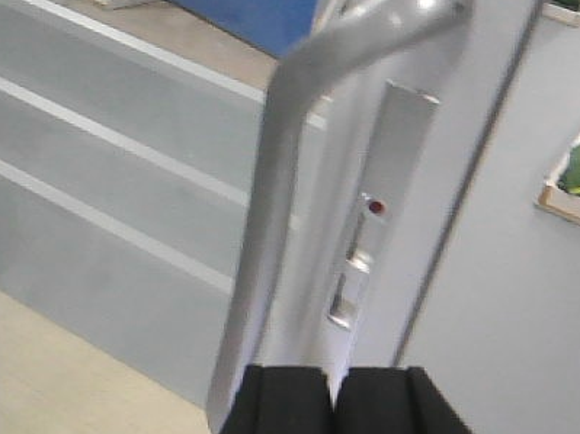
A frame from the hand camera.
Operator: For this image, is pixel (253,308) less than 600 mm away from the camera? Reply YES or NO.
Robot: YES
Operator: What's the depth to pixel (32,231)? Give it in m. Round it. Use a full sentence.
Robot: The estimated depth of pixel (32,231) from the camera is 0.56 m.
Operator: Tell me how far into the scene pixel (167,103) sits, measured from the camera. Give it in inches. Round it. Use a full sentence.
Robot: The range from the camera to pixel (167,103) is 17 in.
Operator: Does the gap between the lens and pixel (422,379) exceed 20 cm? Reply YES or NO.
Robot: NO
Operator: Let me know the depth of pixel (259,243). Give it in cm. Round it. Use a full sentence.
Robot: The camera is separated from pixel (259,243) by 35 cm.
